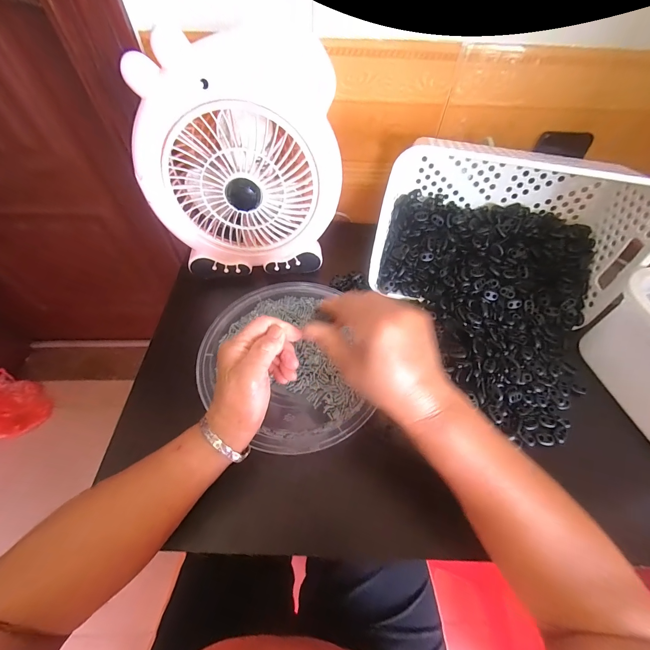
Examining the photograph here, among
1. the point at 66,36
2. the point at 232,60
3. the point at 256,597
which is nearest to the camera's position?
the point at 232,60

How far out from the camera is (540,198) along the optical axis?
1.460 ft

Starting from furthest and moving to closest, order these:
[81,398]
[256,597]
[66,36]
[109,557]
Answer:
[81,398] > [256,597] > [66,36] > [109,557]

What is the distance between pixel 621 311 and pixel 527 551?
1.007ft

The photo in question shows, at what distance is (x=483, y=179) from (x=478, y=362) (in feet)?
0.864

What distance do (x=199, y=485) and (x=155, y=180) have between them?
1.141 ft

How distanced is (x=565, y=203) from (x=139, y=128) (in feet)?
1.840

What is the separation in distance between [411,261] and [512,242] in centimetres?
14.5

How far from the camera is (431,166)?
44.6 centimetres

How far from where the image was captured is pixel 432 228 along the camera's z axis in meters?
0.469

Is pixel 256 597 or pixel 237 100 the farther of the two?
pixel 256 597

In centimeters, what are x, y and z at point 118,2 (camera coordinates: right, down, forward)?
(-23.2, -36.2, 34.5)

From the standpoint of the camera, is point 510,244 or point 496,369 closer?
point 496,369

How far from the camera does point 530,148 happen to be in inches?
19.07

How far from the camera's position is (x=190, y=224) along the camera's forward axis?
1.395 feet

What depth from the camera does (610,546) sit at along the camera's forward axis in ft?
0.751

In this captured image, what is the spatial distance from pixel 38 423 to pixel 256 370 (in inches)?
53.94

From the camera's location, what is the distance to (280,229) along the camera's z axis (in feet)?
1.460

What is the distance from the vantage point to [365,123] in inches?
17.70

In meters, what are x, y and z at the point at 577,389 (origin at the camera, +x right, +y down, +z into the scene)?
(0.330, 0.084, 0.403)

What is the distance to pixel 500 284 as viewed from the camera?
442 mm

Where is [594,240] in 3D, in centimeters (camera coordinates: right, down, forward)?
(38.8, -12.1, 44.3)

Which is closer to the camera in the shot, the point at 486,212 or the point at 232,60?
the point at 232,60
